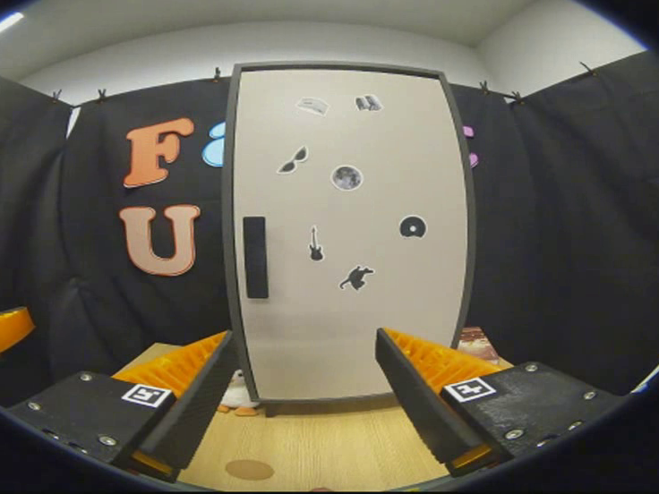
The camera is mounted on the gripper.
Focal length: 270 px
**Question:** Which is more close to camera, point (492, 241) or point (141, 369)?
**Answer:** Point (141, 369).

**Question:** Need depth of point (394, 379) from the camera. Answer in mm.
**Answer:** 118 mm.

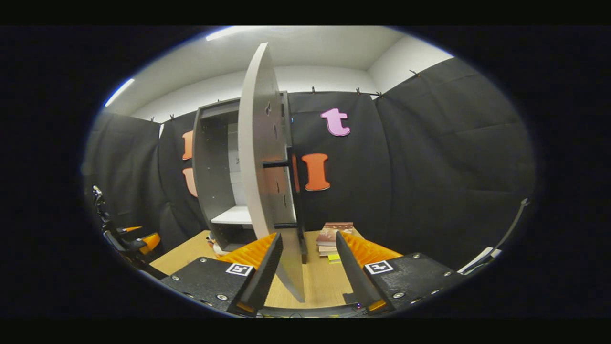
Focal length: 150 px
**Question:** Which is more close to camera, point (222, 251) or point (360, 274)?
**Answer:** Point (360, 274).

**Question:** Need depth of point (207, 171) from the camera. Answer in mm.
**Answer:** 598 mm.

